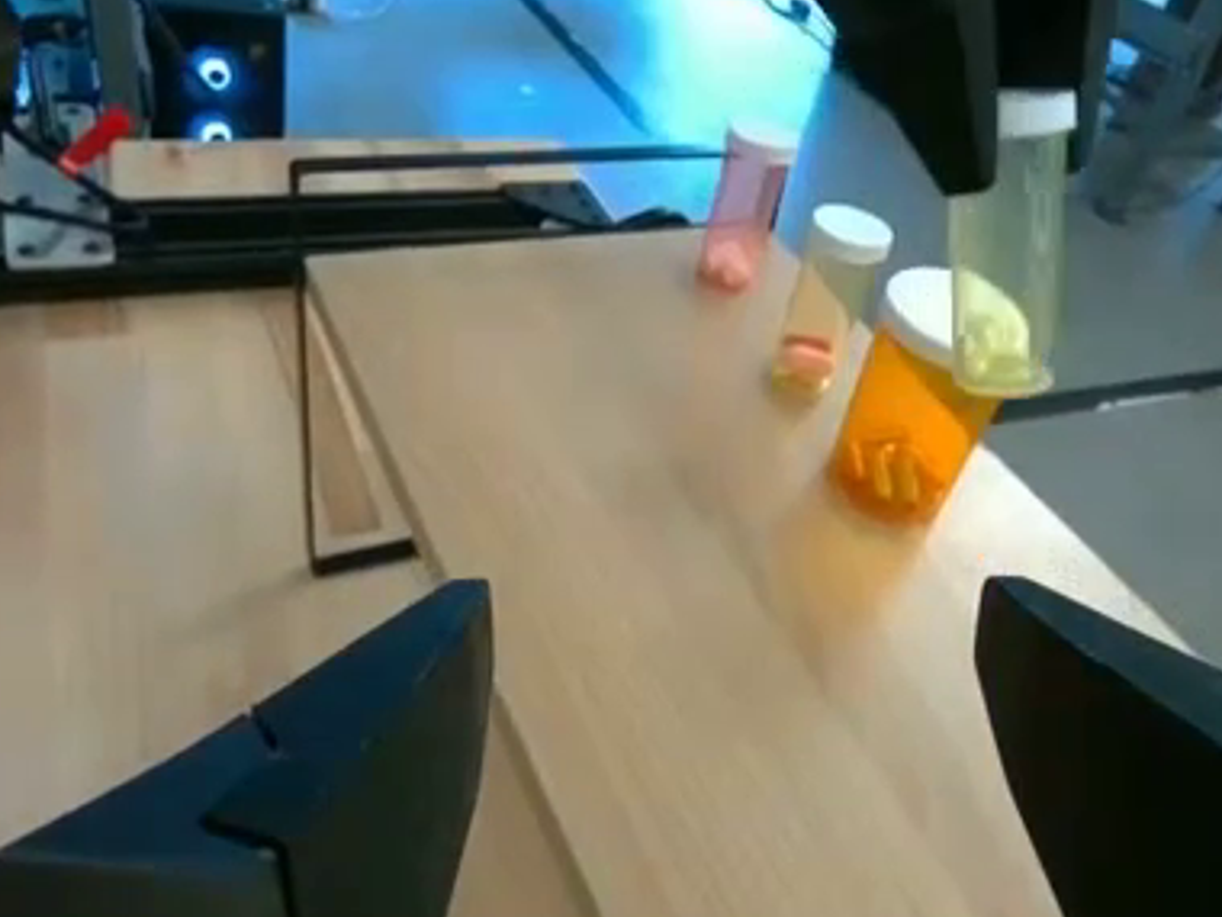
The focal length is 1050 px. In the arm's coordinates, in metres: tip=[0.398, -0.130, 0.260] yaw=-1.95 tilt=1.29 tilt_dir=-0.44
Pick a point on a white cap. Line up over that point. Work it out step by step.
White cap: pixel (850, 236)
Where the gripper would land: below the image
Gap right in the image: about 0.060 m
Gap up in the image: about 0.225 m
Image right, in the arm's axes = (cos(yaw), sin(yaw)) = (cos(-1.95), sin(-1.95)) = (-0.370, -0.929)
Image up, in the arm's axes = (-sin(yaw), cos(yaw)) = (0.929, -0.370)
Move = gap right * image right + gap up * image up = 0.060 * (-0.370, -0.929) + 0.225 * (0.929, -0.370) = (0.187, -0.139) m
Goal = tip + move = (0.398, -0.130) + (0.187, -0.139) = (0.585, -0.269) m
Distance to move = sqrt(0.187^2 + (-0.139)^2) = 0.233 m
Already lined up (within 0.02 m)? 0.233 >= 0.02, so no
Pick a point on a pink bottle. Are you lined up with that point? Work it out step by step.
Pink bottle: pixel (757, 146)
Where the gripper would land: below the image
Gap right in the image: about 0.034 m
Gap up in the image: about 0.287 m
Image right, in the arm's axes = (cos(yaw), sin(yaw)) = (cos(-1.95), sin(-1.95)) = (-0.370, -0.929)
Image up, in the arm's axes = (-sin(yaw), cos(yaw)) = (0.929, -0.370)
Move = gap right * image right + gap up * image up = 0.034 * (-0.370, -0.929) + 0.287 * (0.929, -0.370) = (0.254, -0.138) m
Goal = tip + move = (0.398, -0.130) + (0.254, -0.138) = (0.652, -0.268) m
Distance to move = sqrt(0.254^2 + (-0.138)^2) = 0.289 m
Lined up (within 0.02 m)? 0.289 >= 0.02, so no
